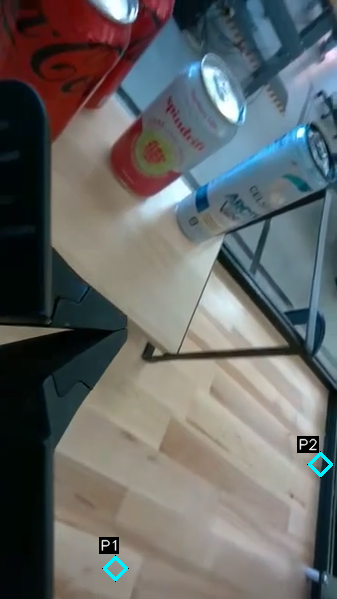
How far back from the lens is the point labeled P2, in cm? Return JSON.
{"answer_cm": 55.2}
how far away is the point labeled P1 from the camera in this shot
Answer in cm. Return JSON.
{"answer_cm": 27.0}
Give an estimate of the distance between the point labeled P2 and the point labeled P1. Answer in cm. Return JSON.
{"answer_cm": 43.8}
